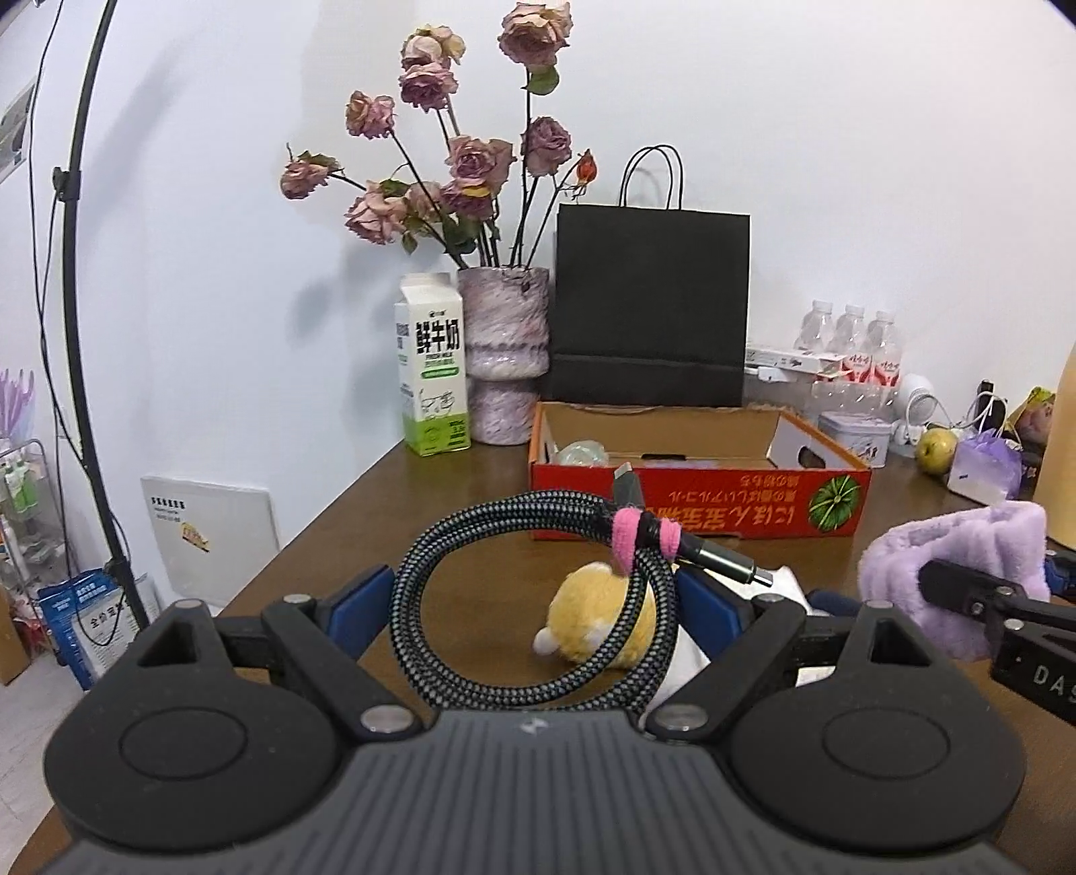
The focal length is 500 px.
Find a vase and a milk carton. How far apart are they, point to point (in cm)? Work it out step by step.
Vase: pixel (506, 326), depth ≈ 63.0 cm
Milk carton: pixel (431, 308), depth ≈ 60.0 cm
Gap in the image plane ≈ 9.4 cm
Depth gap = 63.0 − 60.0 = 3.0 cm
Straight-line distance = √(gap in the image plane² + depth gap²) = √(9.4² + 3.0²) = 9.9 cm
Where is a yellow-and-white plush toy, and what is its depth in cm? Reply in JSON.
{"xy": [584, 609], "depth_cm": 27.0}
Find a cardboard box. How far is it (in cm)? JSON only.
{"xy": [741, 472], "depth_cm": 40.5}
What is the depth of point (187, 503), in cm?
93.8
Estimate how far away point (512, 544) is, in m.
0.434
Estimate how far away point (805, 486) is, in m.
0.408
